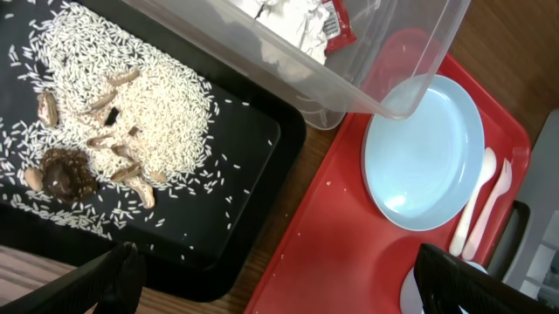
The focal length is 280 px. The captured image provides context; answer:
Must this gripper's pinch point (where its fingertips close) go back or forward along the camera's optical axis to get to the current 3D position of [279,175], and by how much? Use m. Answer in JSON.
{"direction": "forward", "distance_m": 0.174}

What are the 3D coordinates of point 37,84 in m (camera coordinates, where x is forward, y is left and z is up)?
(0.216, 0.187, 0.057)

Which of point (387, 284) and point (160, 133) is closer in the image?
point (160, 133)

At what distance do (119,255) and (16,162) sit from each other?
20.8 cm

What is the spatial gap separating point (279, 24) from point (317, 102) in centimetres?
8.5

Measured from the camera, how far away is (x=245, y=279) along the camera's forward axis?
0.293 m

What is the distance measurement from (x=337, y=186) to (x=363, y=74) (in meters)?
0.125

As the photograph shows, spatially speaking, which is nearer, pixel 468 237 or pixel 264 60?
pixel 264 60

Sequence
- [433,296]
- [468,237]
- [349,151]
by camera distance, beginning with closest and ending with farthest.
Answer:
[433,296]
[349,151]
[468,237]

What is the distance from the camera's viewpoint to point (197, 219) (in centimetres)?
26.9

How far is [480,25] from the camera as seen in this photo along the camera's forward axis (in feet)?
1.230

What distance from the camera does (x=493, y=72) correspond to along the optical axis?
0.391 m

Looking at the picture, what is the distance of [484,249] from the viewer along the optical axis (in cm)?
39.8

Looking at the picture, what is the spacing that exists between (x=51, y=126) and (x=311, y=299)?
0.299 m

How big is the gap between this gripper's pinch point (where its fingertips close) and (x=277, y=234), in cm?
21.0

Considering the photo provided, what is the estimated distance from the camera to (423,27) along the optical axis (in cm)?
24.3

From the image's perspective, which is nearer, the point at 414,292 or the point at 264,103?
the point at 264,103

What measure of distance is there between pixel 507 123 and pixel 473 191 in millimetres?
108

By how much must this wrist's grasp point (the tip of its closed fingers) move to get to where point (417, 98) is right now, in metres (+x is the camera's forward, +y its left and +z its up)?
(0.120, -0.105, 0.080)

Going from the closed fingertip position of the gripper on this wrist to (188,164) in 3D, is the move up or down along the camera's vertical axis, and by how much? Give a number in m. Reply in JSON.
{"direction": "up", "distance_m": 0.028}

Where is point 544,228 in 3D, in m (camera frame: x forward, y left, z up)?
(0.378, -0.356, -0.096)

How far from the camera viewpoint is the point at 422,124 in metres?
0.347

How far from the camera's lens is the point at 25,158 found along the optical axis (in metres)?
0.218

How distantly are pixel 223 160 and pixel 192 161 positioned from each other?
0.028m

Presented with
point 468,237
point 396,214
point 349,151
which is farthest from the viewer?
point 468,237

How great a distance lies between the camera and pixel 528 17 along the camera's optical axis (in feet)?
1.327

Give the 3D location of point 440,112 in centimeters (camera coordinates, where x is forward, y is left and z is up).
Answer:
(35.6, -20.2, 5.7)
